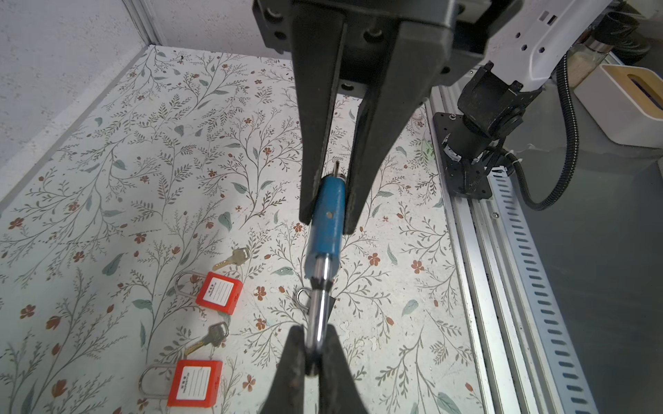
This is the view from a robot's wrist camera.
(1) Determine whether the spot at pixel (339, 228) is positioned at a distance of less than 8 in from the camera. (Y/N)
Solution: Y
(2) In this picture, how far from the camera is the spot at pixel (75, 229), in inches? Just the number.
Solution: 13.9
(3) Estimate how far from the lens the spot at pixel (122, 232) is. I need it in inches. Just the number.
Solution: 13.9
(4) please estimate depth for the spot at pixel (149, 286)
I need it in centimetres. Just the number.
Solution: 31.5
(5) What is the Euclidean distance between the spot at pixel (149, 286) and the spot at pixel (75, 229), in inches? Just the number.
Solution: 6.3
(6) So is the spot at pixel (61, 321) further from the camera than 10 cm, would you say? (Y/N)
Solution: Y
